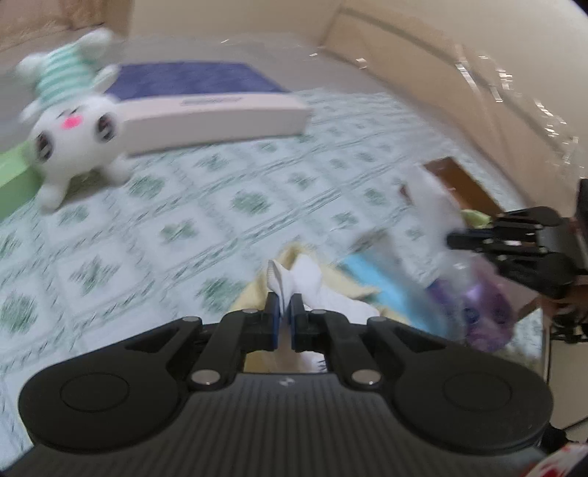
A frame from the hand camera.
Along the viewing direction, how far away is the point at column 138, row 224?
Approximately 269 mm.
Which is nearest the camera out of the point at column 499, row 201 and the point at column 155, row 214?
It looks like the point at column 155, row 214 is nearer.
Which is closer: the point at column 340, row 104, the point at column 405, row 216?
It's the point at column 405, row 216.
Distance of the point at column 340, row 104 relative to the point at column 309, row 207?
Straight line: 473 mm.
How far away does the point at column 309, row 207 sit from the point where this was shot?
That's 367 mm.
Say whether the point at column 243, row 265 is located less than 100 mm from the camera that shot this.
no
How much is the distance from the point at column 243, row 265 to the point at column 155, row 214?
They're about 118 mm apart.
